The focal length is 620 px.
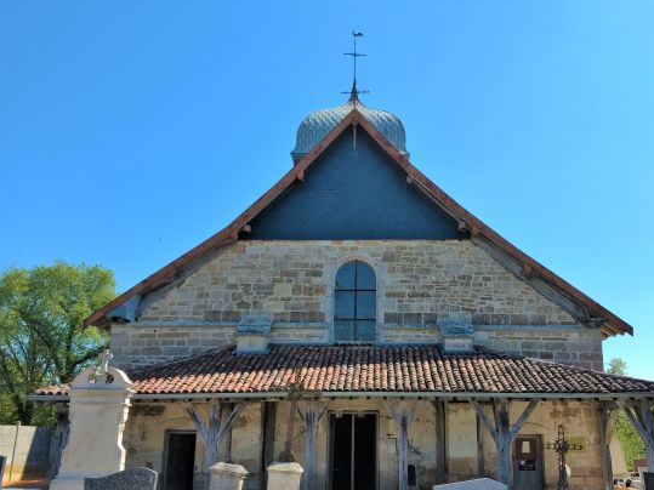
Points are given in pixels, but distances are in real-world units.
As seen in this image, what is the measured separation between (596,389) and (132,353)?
1176 centimetres

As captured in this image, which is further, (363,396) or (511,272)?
(511,272)

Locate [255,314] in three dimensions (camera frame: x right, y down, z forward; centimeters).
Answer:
(-194, 191, 1706)

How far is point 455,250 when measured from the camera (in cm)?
1726

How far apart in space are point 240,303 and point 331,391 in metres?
4.92

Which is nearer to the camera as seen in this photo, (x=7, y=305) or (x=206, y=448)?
(x=206, y=448)

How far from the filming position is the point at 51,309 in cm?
3533

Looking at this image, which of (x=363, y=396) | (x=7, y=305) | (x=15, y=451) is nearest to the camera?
(x=363, y=396)

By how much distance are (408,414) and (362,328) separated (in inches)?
140

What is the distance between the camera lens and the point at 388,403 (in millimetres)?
14161

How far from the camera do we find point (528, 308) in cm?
1657

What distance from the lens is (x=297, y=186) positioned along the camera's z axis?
18385mm

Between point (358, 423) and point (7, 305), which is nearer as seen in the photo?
point (358, 423)

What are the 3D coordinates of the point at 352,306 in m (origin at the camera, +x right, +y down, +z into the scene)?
(0.71, 1.71, 17.21)

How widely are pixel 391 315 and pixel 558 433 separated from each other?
5162 mm

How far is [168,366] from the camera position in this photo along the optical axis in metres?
16.0

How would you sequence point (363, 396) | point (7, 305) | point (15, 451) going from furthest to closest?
point (7, 305), point (15, 451), point (363, 396)

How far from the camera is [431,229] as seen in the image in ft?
57.8

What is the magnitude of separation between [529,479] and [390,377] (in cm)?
469

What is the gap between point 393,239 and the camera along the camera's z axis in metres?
17.4

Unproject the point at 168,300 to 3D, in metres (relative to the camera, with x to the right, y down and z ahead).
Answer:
(-4.37, 1.53, 17.39)

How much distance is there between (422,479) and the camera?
1463cm

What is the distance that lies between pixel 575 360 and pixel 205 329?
32.7ft
